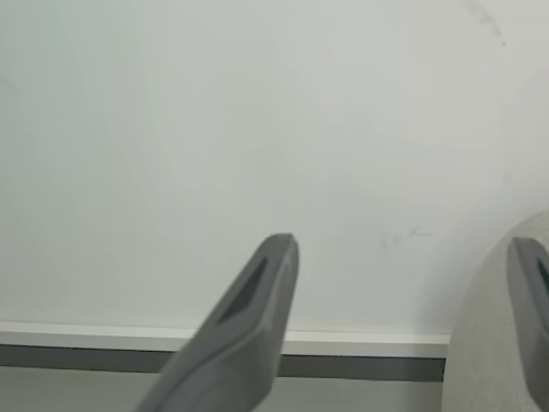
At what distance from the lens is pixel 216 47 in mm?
480

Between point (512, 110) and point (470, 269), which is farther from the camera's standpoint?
point (470, 269)

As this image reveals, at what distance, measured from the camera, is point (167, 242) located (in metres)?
0.60

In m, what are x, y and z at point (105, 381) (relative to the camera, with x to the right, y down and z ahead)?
(-0.199, 0.211, 0.695)

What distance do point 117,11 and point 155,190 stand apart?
169 mm

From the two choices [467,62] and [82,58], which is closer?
[467,62]

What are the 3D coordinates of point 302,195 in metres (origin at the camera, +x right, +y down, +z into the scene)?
(0.027, -0.011, 0.536)

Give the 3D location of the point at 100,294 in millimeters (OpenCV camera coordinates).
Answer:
(-191, 100, 657)

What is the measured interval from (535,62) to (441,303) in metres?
0.28

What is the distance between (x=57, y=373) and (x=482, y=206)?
0.55 metres

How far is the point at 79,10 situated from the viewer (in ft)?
1.61

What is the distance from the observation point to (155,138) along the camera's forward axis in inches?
21.17

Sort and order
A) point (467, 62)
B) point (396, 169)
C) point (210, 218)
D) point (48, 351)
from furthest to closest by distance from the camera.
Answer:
1. point (48, 351)
2. point (210, 218)
3. point (396, 169)
4. point (467, 62)

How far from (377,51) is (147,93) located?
208 mm

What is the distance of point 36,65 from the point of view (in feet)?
1.72

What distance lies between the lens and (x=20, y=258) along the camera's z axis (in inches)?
25.57

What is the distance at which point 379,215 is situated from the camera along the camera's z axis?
53.0cm

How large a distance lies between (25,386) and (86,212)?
25.2cm

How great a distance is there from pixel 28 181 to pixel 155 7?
0.762ft

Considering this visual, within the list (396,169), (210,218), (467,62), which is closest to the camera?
(467,62)

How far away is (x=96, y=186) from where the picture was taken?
0.58 metres

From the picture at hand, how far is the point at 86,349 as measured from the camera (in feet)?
2.32
